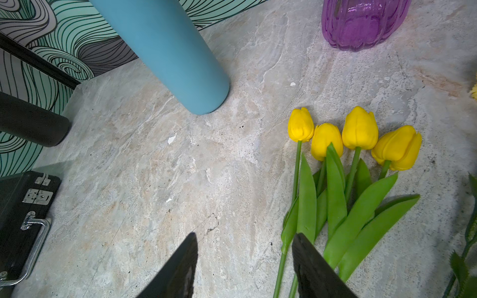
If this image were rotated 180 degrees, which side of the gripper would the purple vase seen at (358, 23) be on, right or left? left
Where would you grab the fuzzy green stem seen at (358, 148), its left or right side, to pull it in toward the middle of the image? left
